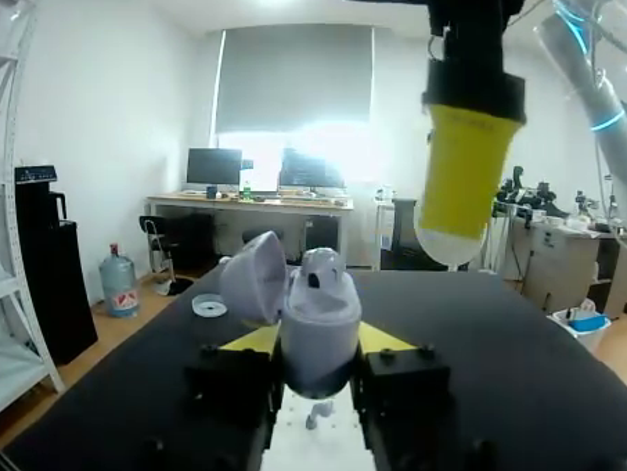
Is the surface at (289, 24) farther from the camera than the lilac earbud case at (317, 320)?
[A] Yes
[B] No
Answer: A
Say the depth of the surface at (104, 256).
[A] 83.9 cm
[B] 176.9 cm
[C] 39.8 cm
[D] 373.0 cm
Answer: B
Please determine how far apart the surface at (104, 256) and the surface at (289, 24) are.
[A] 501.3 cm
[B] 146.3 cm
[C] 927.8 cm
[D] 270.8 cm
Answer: D
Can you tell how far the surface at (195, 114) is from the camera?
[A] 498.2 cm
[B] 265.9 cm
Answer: B
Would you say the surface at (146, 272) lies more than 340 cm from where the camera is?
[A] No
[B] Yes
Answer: A
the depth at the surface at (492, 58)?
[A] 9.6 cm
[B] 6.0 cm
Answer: B
